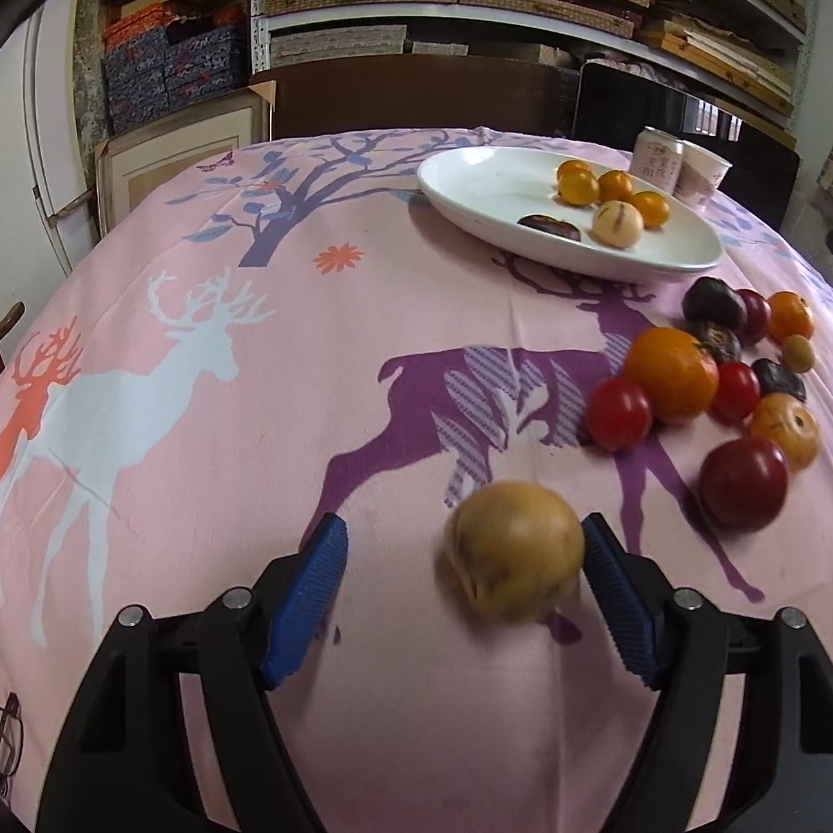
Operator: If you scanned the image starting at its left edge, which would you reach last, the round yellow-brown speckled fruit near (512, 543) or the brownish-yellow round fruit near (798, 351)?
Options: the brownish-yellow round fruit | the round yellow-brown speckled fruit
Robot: the brownish-yellow round fruit
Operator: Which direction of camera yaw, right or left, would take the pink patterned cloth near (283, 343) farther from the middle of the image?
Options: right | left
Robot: right
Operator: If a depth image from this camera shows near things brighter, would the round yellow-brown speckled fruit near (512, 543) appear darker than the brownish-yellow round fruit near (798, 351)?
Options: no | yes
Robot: no
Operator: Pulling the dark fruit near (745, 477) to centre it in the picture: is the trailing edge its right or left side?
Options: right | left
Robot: right
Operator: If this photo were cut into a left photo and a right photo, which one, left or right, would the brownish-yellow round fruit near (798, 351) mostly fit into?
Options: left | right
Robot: right
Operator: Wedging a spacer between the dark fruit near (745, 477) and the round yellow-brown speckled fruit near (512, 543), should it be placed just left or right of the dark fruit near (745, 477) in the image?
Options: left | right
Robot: left
